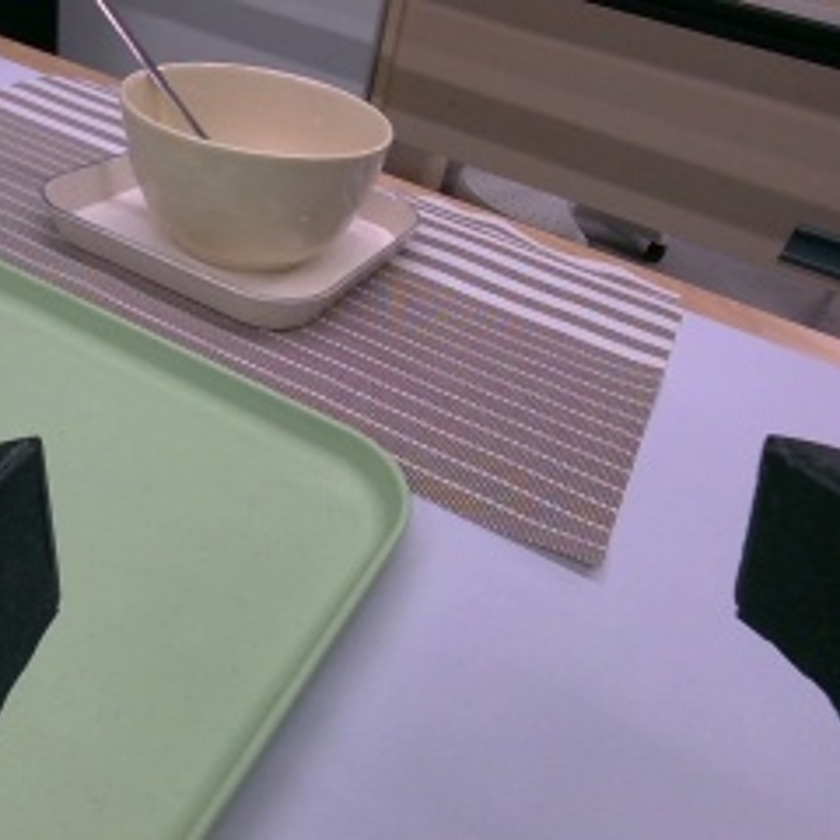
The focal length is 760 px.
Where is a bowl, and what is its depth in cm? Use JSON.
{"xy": [253, 194], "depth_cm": 30.3}
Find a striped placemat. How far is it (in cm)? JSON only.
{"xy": [484, 358], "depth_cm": 33.5}
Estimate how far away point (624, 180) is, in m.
1.343
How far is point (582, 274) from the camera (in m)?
0.422
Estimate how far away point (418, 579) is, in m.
0.228
